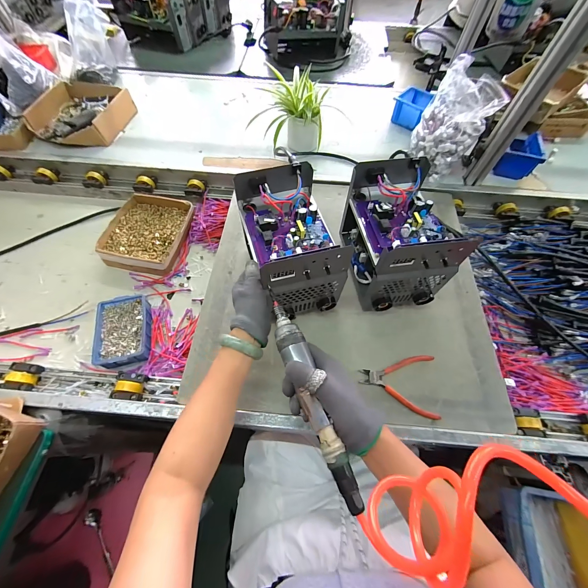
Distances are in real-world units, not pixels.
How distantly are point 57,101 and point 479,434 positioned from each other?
1.395 meters

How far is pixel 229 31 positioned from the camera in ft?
3.896

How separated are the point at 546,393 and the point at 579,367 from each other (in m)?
0.118

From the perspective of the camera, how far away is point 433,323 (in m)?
0.556

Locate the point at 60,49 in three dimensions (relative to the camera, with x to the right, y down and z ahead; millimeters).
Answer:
(-798, -834, 931)

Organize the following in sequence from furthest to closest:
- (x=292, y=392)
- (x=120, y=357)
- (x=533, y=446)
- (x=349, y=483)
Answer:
1. (x=120, y=357)
2. (x=533, y=446)
3. (x=292, y=392)
4. (x=349, y=483)

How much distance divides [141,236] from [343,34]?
3.823 feet

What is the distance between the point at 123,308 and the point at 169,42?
1.179 meters

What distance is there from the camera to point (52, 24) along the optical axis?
121.7 centimetres

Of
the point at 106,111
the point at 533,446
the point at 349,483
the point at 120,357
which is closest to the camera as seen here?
the point at 349,483

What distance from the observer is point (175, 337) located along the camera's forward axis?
60.3 centimetres

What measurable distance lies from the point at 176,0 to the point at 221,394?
1368 mm

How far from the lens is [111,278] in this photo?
0.683 metres

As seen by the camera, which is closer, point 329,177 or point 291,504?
point 291,504

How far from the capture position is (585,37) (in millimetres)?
473

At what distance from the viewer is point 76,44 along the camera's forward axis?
92.4cm

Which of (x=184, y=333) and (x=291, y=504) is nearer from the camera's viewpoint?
(x=291, y=504)

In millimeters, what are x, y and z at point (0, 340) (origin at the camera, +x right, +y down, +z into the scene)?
(-661, 105, 611)

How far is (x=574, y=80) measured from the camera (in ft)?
2.642

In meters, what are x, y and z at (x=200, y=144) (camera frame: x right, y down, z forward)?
(-0.279, -0.446, 0.812)

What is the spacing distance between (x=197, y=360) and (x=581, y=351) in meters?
0.799

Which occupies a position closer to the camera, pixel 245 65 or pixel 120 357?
pixel 120 357

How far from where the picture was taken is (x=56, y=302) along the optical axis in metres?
0.657
